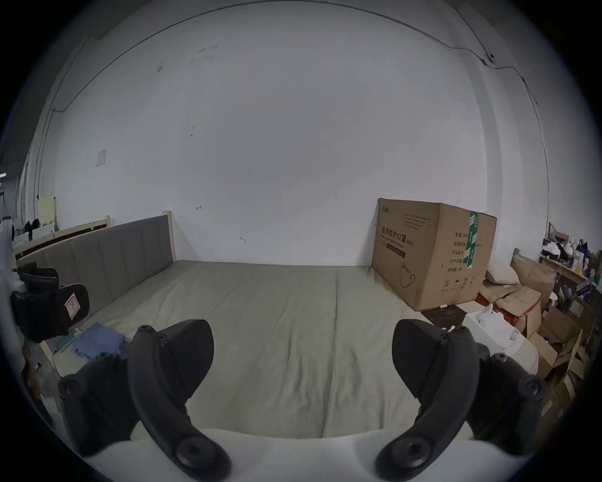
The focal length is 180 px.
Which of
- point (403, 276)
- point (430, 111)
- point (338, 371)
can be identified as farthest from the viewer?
point (430, 111)

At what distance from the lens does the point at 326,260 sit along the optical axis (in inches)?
48.04

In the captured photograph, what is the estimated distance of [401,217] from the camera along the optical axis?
863 mm

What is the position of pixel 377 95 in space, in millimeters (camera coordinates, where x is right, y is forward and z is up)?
(560, 932, 1066)

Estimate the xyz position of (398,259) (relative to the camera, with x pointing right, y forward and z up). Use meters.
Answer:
(0.534, 0.878, -0.100)

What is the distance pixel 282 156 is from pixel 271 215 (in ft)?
1.263

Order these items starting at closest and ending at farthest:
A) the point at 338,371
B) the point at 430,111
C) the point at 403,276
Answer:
1. the point at 338,371
2. the point at 403,276
3. the point at 430,111

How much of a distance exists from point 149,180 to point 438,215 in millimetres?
1819

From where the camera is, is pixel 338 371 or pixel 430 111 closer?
pixel 338 371

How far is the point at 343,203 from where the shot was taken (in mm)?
1138

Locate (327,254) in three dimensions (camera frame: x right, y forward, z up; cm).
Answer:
(18.0, 121.1, -9.3)

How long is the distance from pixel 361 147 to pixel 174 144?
1.333 meters

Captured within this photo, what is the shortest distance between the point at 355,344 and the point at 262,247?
2.799ft

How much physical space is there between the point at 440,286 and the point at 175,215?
167.0 centimetres

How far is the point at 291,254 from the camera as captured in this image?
1.196 m

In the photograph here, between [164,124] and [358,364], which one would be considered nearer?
[358,364]

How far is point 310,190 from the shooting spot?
1.108 meters

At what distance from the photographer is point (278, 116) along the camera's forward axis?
97.6 centimetres

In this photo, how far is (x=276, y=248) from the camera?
1.182 m

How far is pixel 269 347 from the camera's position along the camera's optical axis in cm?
48.5

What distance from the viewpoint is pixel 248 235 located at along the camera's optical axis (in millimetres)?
1155

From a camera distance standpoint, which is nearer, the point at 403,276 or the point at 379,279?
the point at 403,276

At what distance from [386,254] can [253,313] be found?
828 mm
